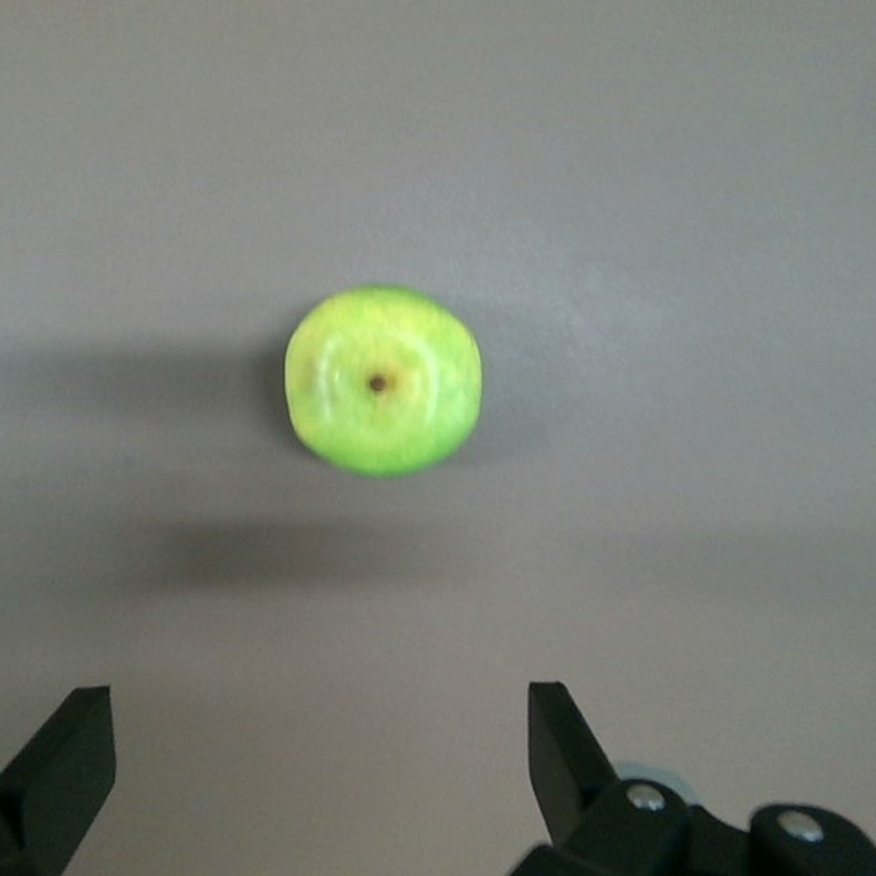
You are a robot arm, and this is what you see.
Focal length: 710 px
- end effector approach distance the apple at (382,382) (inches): 4.3
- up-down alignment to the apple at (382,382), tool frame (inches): 2.7 up
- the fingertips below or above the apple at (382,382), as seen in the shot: below
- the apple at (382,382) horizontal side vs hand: right
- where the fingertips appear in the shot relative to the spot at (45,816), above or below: above
